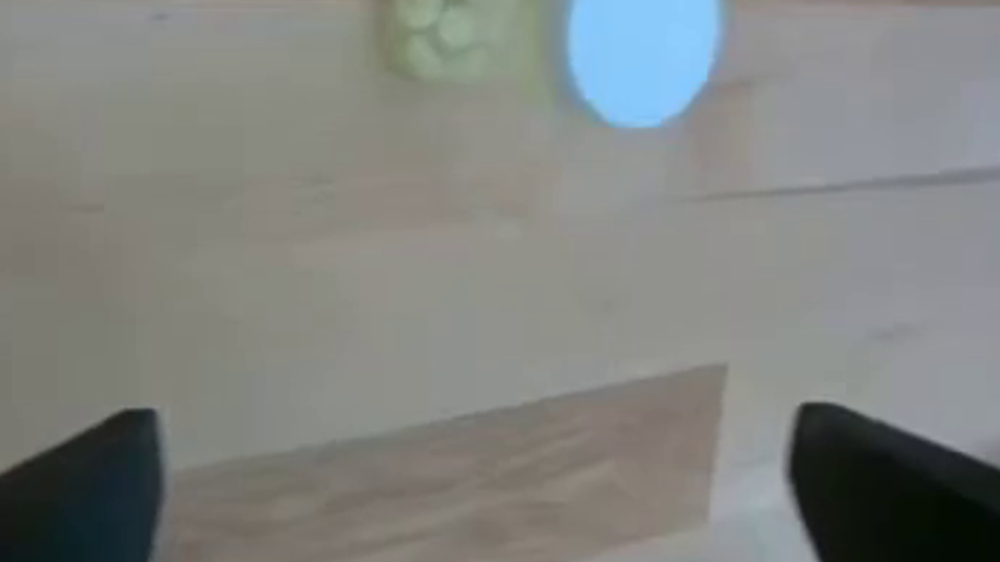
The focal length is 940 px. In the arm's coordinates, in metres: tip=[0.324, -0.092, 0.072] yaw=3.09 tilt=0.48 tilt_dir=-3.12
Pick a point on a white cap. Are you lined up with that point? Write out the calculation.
White cap: at (644, 13)
Spot straight below the gripper: (251, 273)
Offset right in the picture ≈ 0.035 m
Offset up in the picture ≈ 0.048 m
Picture right, in the arm's axes = (cos(yaw), sin(yaw)) = (cos(3.09), sin(3.09)) = (-0.999, 0.052)
Picture up, in the arm's axes = (-sin(yaw), cos(yaw)) = (-0.052, -0.999)
Move = offset right · picture right + offset up · picture up = 0.035 · (-0.999, 0.052) + 0.048 · (-0.052, -0.999) = (-0.037, -0.046) m
Target = tip + move = (0.324, -0.092) + (-0.037, -0.046) = (0.287, -0.138) m
Length of the move = √((-0.037)² + (-0.046)²) = 0.059 m
Lined up (within 0.02 m)? 0.059 ≥ 0.02, so no
